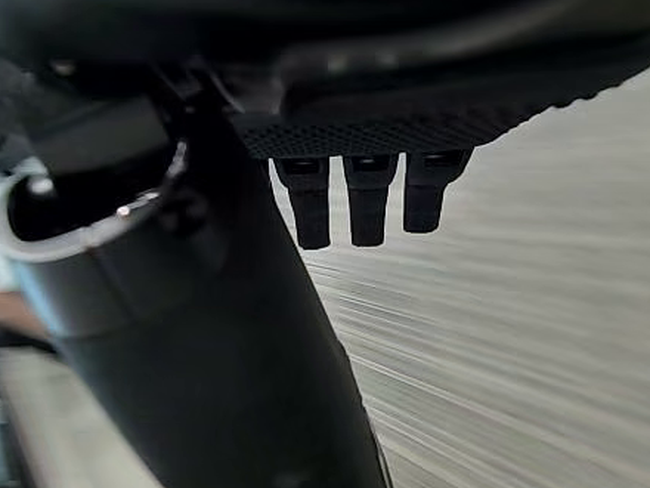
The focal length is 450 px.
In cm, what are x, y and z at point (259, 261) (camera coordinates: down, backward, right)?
(0.2, -6.2, -0.9)

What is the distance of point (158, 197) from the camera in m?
0.052

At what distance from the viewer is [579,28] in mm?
54

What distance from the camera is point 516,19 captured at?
5.3 centimetres

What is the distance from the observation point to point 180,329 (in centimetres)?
5.6

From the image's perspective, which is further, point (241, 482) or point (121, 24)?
point (241, 482)

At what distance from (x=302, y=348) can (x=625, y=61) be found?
0.060 metres

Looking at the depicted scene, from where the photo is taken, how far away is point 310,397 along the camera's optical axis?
71mm

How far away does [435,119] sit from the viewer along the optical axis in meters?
0.068

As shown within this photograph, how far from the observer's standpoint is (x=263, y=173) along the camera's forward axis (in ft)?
0.217

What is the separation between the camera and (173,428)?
6.2 cm

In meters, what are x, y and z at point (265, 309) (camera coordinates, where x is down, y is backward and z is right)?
(0.010, -0.064, -0.009)

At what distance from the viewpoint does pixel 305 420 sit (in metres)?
0.072

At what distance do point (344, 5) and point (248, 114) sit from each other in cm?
2.0

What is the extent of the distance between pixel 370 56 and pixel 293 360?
44 mm

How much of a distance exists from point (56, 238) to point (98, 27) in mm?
23

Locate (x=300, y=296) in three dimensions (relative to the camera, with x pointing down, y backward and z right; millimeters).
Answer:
(8, -70, -4)

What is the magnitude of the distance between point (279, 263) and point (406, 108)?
0.095 feet
